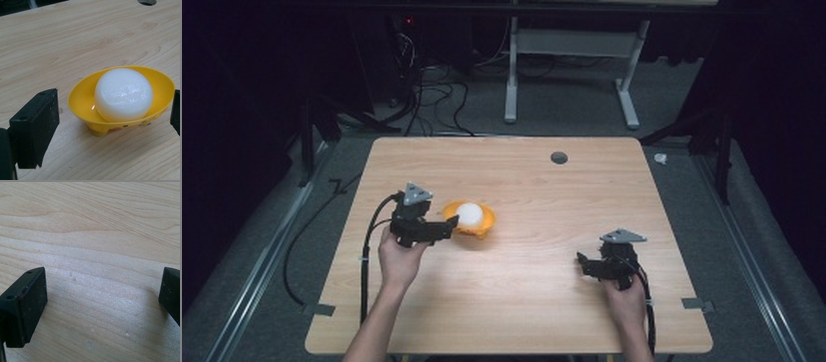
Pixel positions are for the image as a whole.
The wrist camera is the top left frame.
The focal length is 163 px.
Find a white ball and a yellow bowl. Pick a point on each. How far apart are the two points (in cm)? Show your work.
White ball: pixel (123, 93), depth ≈ 17.4 cm
Yellow bowl: pixel (161, 88), depth ≈ 20.5 cm
Gap in the image plane ≈ 5.3 cm
Depth gap = 20.5 - 17.4 = 3.1 cm
Straight-line distance = √(gap in the image plane² + depth gap²) = √(5.3² + 3.1²) = 6.1 cm
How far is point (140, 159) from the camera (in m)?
0.199
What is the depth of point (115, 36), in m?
0.330
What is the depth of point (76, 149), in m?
0.203
